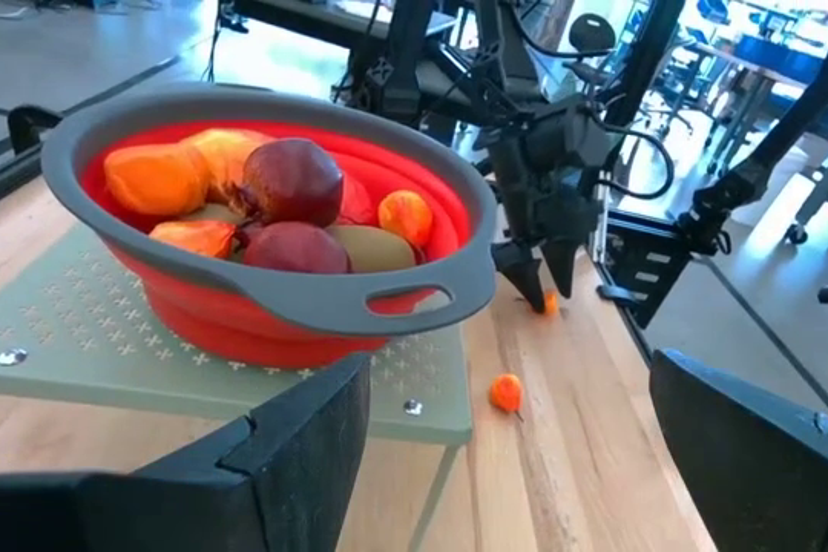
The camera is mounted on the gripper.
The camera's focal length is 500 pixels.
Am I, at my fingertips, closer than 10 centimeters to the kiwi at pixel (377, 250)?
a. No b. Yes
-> a
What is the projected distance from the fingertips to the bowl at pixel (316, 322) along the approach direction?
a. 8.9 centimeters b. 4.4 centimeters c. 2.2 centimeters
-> b
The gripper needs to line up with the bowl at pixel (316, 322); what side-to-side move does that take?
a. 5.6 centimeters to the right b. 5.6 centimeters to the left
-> b
